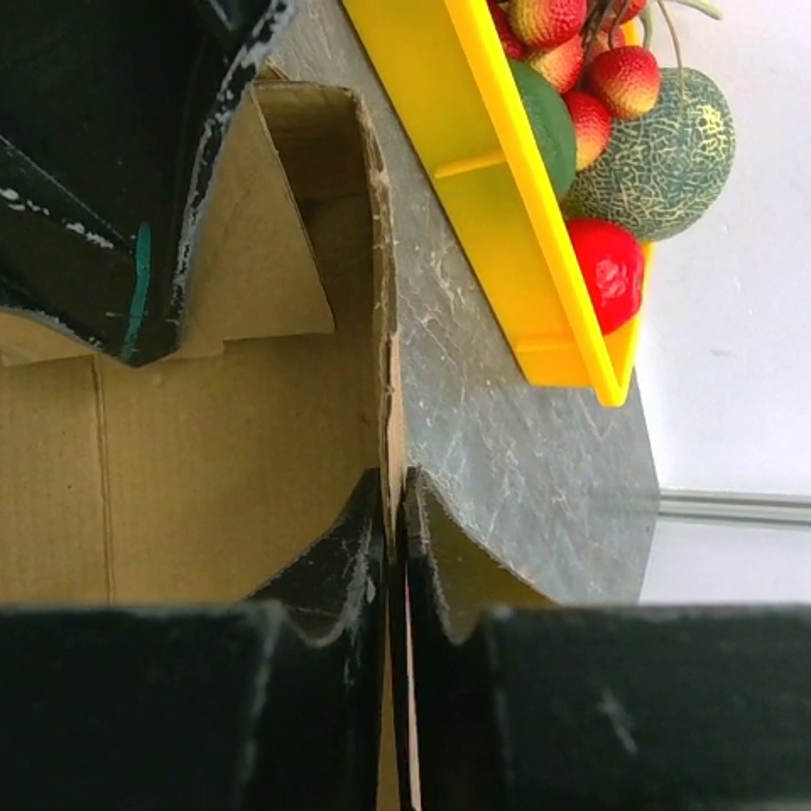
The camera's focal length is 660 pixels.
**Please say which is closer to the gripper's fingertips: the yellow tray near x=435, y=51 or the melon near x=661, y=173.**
yellow tray

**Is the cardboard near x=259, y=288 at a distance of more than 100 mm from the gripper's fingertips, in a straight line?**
No.

